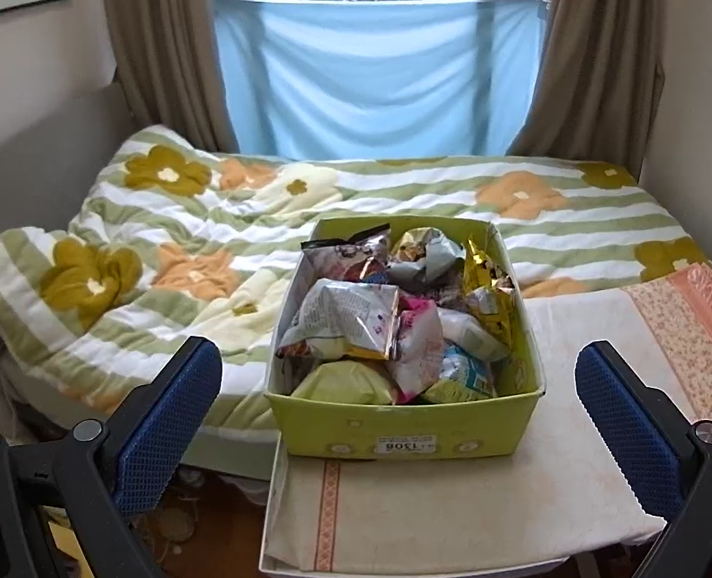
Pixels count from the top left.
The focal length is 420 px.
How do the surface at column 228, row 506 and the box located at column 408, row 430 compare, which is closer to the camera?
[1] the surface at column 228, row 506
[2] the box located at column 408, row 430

2

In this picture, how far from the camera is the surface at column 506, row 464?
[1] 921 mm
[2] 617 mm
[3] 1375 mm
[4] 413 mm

4

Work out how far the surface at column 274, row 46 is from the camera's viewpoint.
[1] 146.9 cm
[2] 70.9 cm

1

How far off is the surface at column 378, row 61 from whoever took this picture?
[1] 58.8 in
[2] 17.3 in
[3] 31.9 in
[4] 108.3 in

1

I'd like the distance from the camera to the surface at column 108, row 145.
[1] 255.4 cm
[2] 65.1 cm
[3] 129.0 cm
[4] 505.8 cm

3

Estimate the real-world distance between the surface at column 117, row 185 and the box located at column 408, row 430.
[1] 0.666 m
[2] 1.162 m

2

